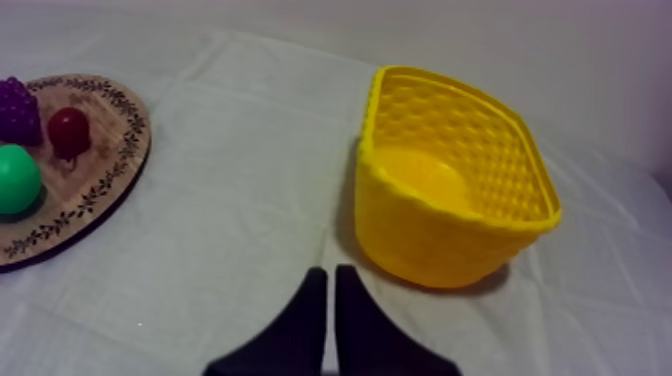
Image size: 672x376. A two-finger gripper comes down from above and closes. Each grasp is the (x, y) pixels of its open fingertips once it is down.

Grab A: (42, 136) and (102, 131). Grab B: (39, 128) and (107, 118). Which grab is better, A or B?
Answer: A

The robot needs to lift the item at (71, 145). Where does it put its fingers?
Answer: [[35, 143], [106, 132]]

